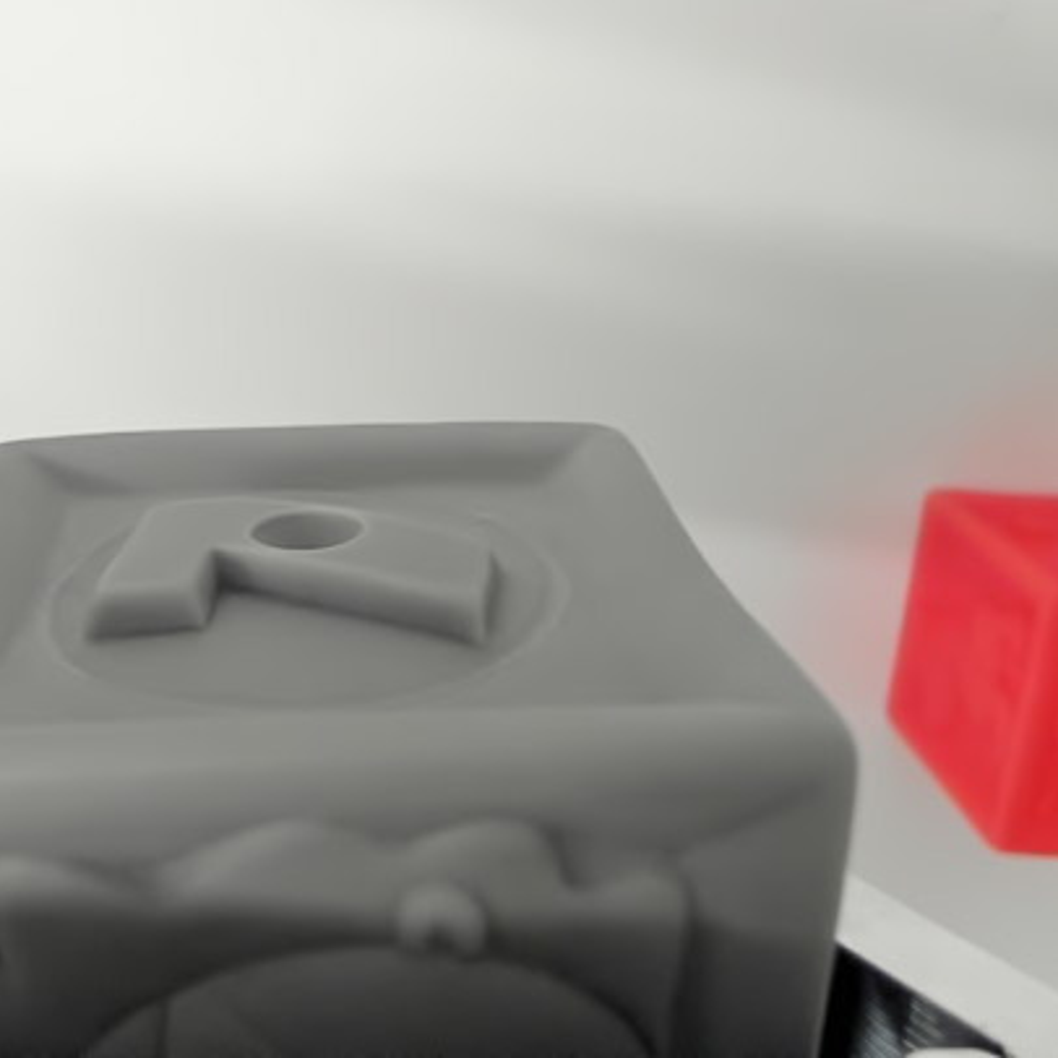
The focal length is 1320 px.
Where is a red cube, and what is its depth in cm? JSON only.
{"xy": [1028, 660], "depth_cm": 23.6}
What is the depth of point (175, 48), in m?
0.253
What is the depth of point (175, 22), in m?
0.252
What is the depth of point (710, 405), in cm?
27.2
